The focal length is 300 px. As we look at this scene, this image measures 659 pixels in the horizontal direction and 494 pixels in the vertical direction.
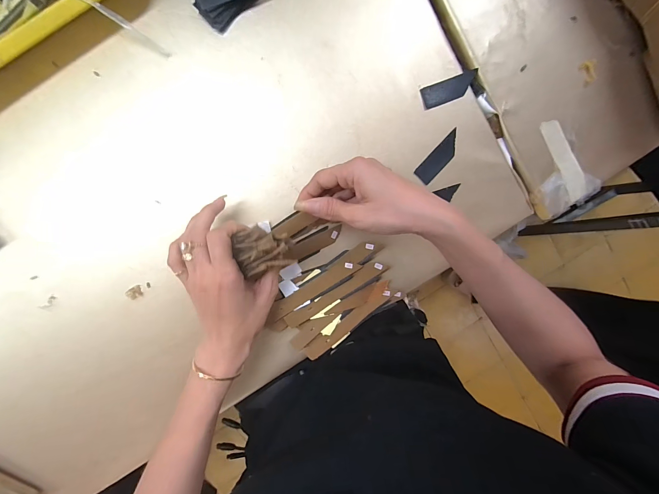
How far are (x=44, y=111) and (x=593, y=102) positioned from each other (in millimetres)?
584

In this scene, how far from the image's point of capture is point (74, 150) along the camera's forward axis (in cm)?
30.4

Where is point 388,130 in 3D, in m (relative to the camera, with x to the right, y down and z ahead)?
(0.065, -0.129, 0.338)

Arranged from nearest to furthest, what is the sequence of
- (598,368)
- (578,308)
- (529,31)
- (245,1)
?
(598,368), (245,1), (529,31), (578,308)

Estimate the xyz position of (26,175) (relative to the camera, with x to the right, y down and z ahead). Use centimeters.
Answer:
(-29.9, -7.0, 30.0)

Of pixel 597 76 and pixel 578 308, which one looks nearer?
pixel 597 76

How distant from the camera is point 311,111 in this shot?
12.85 inches

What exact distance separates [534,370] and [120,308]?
0.439 metres

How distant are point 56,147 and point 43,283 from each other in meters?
0.139

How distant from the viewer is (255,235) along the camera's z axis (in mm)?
257

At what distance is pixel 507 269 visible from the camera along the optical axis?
0.267 m

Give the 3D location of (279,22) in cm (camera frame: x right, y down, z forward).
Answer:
(-5.1, -23.0, 31.1)

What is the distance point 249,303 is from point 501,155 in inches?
12.78

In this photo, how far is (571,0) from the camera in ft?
1.092

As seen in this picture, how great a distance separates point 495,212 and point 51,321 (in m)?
0.505

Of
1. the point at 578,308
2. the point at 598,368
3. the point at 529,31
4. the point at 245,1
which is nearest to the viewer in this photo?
the point at 598,368

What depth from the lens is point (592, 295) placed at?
80.3cm

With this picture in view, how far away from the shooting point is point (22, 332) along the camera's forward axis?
1.046 ft

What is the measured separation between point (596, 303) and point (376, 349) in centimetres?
78.9

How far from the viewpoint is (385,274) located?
1.178 feet

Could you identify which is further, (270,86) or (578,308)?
(578,308)

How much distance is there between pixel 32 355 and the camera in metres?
0.324

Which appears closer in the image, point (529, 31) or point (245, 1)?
point (245, 1)
